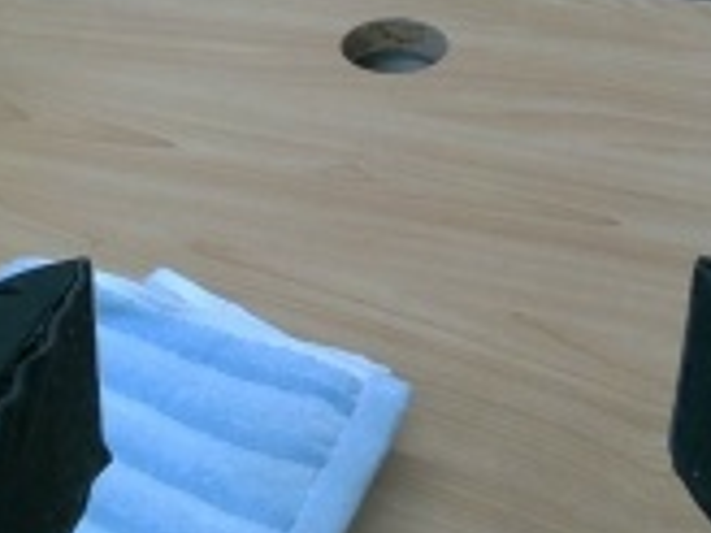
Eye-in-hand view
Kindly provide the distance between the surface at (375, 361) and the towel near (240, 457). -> 0.063 metres
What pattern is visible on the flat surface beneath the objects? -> The surface shows a streaked, light brown wood-grain pattern.
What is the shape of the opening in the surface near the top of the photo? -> The opening is round, appearing as an oval from this angle.
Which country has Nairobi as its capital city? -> Nairobi is the capital city of Kenya.
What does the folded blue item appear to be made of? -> Soft, fluffy fabric
